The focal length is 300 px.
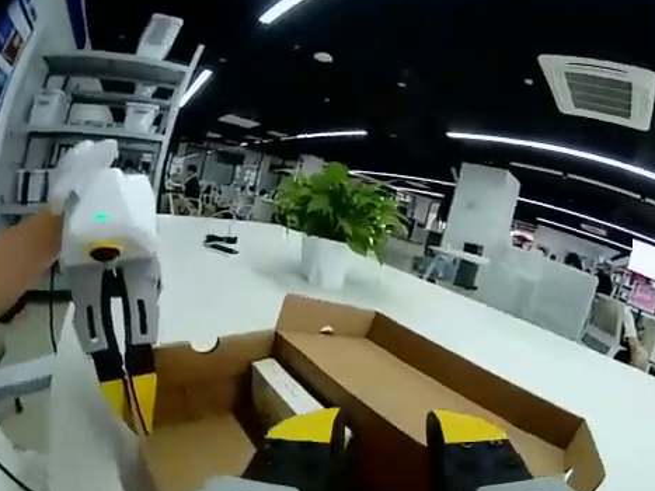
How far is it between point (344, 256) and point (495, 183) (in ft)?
15.903

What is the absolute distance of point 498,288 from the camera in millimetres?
985

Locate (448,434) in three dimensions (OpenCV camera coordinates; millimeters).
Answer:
(36, 59, 73)

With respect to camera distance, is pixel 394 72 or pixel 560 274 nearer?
pixel 560 274

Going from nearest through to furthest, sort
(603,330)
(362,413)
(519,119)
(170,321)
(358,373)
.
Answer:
(362,413) < (358,373) < (170,321) < (603,330) < (519,119)

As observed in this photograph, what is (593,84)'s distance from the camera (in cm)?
127.2

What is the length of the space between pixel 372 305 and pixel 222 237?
652mm

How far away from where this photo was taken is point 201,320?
0.449m

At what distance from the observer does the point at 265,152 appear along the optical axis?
5.285 metres

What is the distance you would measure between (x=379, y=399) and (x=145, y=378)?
18.3 cm

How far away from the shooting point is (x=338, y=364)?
0.254 meters

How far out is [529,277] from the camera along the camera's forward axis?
35.95 inches

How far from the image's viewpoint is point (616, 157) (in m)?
2.030

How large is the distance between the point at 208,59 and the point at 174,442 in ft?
14.023

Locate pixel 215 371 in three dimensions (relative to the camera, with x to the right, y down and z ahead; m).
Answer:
(-0.108, 0.111, 0.242)

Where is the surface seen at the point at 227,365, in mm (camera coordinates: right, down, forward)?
(-97, 108, 250)

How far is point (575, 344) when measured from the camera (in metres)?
0.668

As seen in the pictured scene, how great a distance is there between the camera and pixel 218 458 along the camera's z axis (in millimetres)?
194

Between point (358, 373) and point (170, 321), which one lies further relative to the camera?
point (170, 321)

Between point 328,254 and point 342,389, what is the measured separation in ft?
1.906

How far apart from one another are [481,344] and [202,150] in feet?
19.165

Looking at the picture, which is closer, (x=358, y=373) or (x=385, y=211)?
(x=358, y=373)

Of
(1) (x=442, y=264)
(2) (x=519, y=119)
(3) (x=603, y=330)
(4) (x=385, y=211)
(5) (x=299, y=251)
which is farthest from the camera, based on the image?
(1) (x=442, y=264)
